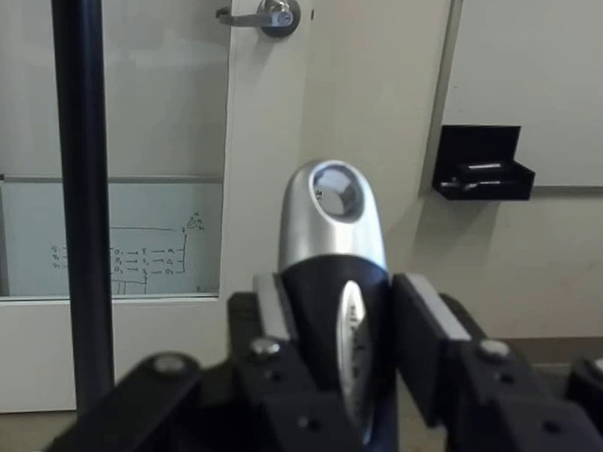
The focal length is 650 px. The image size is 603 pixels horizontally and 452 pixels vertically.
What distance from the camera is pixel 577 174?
6.279 feet

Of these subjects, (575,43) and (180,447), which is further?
(575,43)

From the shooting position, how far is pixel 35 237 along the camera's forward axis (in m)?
1.641

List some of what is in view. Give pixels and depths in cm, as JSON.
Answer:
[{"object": "ladle handle", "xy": [326, 313], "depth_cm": 15.5}]

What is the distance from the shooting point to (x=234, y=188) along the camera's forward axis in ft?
5.151

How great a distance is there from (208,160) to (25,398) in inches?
32.51

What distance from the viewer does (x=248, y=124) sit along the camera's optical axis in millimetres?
1515

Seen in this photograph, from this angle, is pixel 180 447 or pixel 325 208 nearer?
pixel 180 447

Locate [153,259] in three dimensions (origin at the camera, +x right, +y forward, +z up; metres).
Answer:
(-0.404, 1.727, -0.090)

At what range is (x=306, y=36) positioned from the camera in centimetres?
146.2

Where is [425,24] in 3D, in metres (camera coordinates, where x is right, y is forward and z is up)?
(0.291, 1.628, 0.485)

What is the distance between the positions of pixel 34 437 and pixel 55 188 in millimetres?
653

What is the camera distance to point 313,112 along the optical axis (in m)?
1.657

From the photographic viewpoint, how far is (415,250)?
1912 mm

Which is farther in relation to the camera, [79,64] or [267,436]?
[79,64]

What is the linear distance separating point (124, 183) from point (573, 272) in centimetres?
135.3

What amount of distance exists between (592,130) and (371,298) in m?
1.885

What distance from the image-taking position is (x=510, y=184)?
6.026ft
